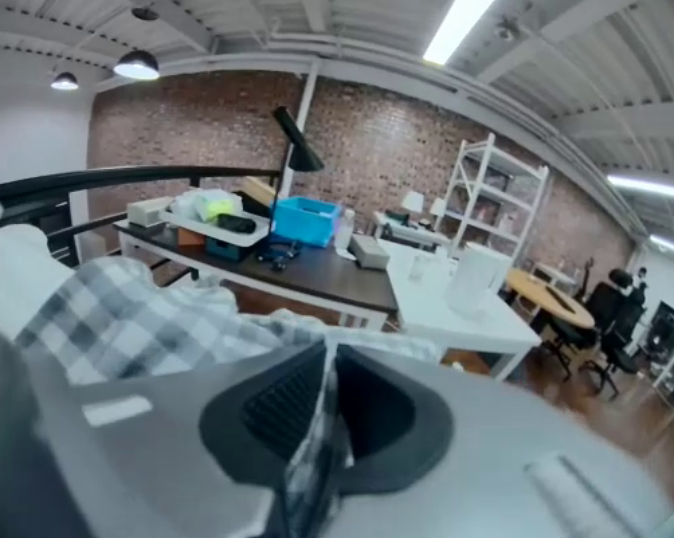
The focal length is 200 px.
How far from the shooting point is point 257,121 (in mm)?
2278

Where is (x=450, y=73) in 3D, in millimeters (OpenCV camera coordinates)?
(1271, -2089, 1445)

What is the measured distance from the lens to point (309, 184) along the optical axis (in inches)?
101.79

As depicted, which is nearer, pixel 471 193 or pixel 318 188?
pixel 471 193

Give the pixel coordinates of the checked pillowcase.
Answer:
(322,411)

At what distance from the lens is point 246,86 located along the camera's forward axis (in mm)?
2064

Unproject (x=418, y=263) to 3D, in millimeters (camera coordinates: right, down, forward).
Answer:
(326, -18, 785)

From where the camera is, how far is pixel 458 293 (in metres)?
0.65

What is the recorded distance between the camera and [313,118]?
2.23 meters

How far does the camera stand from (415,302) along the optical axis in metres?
0.65

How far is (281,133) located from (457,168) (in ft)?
7.88

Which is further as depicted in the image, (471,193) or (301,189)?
(301,189)

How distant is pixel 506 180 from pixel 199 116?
4769mm

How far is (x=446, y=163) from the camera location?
7.545ft

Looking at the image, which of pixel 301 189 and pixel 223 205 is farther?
pixel 301 189

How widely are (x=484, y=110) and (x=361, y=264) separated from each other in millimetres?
3027

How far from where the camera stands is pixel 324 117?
7.253ft

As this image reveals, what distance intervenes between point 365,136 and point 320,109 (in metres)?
0.71
